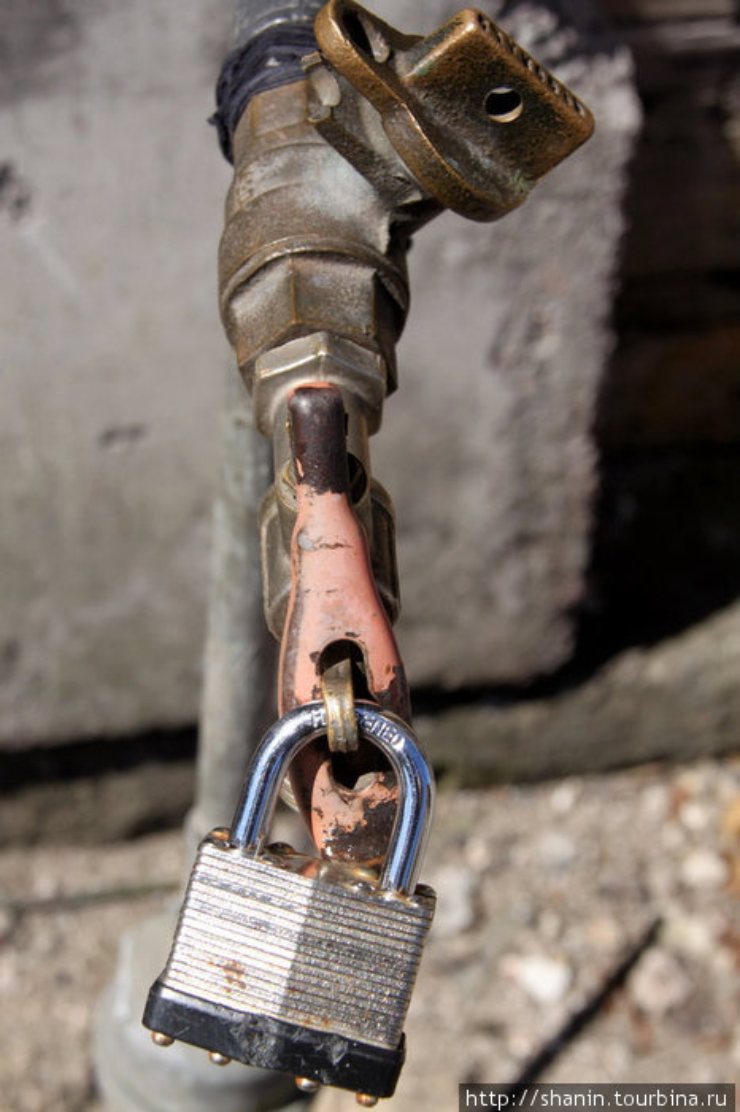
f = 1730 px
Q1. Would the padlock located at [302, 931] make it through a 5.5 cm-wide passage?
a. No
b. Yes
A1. b

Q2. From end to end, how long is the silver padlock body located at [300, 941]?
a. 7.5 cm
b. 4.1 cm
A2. b

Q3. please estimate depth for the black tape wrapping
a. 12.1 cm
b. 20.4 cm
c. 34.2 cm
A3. c

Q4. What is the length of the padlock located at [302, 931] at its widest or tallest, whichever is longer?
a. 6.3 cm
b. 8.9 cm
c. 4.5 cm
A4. a

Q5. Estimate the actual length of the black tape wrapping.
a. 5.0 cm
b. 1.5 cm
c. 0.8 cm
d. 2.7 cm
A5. d

